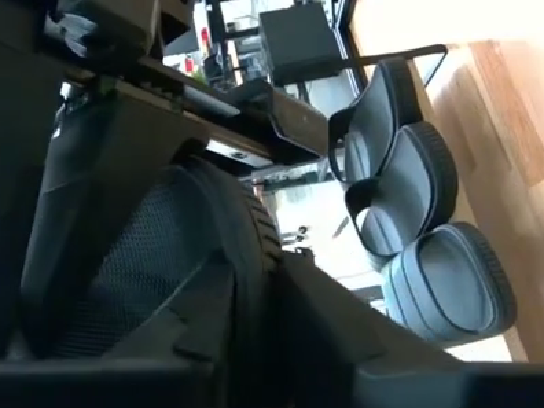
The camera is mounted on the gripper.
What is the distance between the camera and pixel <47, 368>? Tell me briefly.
33mm or so.
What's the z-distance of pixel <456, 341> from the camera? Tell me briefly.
The camera is 392mm from pixel <456, 341>.
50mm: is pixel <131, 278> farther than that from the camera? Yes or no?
Yes
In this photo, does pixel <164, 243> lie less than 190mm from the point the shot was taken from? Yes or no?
Yes
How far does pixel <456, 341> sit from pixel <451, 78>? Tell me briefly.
Best guess: 261mm.
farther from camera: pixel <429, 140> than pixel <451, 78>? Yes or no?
No
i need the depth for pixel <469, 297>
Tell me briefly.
It's 370mm away.
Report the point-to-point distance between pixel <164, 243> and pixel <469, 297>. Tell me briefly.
Estimated: 318mm.
